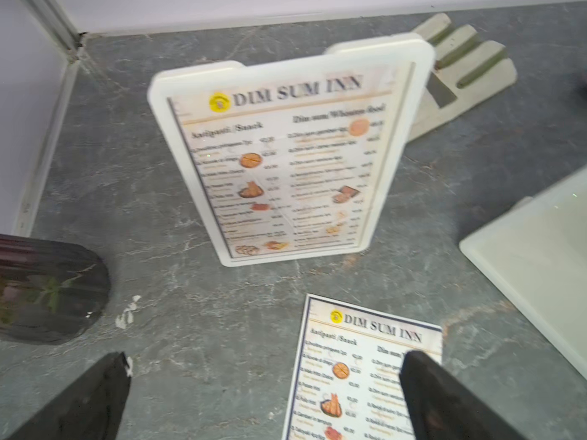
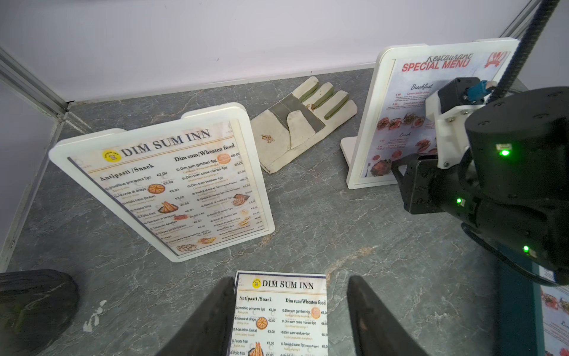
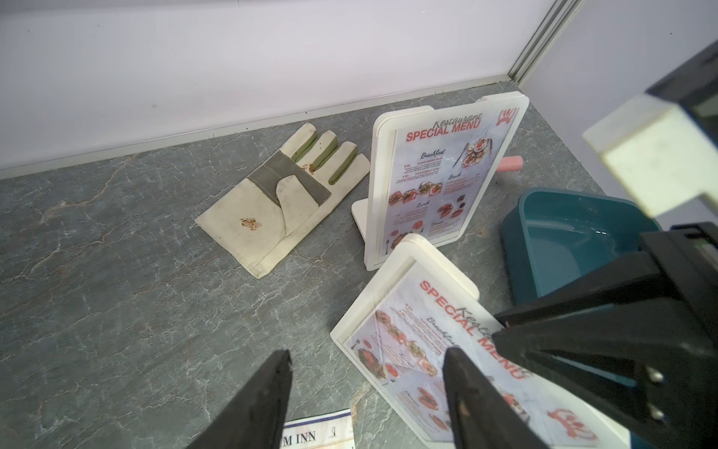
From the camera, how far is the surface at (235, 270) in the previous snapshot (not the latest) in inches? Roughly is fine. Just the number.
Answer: 13
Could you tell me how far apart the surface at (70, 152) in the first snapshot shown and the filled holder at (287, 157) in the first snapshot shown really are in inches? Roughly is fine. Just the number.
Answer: 14
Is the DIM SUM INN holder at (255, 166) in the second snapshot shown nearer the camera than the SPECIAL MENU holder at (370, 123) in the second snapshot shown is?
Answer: Yep.
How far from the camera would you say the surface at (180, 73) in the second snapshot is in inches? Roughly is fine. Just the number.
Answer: 19
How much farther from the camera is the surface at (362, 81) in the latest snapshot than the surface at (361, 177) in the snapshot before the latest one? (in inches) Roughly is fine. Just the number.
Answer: 6
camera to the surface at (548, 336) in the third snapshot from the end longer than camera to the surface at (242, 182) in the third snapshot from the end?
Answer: Yep.
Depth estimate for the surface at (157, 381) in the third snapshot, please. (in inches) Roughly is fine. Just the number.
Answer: 11
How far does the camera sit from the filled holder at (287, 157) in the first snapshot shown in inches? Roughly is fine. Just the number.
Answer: 8
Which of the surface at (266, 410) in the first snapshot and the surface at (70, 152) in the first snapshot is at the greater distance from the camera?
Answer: surface at (70, 152) in the first snapshot
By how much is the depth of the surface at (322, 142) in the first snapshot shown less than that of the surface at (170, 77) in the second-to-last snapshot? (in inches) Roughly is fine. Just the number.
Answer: 11
